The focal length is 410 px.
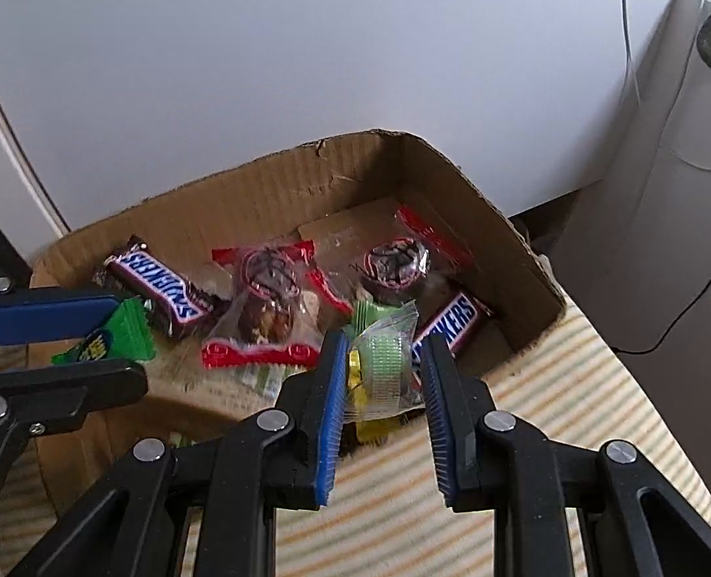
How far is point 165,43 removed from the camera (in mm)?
169

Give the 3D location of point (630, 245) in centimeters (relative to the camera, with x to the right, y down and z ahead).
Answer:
(39.7, -5.2, 49.0)

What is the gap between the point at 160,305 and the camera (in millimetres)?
177

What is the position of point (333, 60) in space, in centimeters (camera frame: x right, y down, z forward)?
(-1.6, -14.0, 22.2)

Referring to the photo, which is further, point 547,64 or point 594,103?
point 594,103

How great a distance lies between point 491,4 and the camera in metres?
0.224

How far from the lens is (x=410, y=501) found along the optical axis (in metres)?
0.184

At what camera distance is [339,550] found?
170 millimetres

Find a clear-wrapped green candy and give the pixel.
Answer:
(384,359)

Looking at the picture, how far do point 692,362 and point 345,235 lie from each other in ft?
1.734

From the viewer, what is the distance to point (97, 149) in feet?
0.647

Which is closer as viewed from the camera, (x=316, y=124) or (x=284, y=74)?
(x=284, y=74)

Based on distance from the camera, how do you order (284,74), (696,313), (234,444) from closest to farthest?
(234,444) < (284,74) < (696,313)

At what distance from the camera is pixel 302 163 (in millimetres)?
247

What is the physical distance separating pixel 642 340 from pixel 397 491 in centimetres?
52.9

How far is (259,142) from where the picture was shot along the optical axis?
0.249 m

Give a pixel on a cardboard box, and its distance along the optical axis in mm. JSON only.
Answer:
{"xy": [272, 188], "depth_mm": 249}

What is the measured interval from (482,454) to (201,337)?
15.5 centimetres

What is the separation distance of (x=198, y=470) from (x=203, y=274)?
5.83 inches
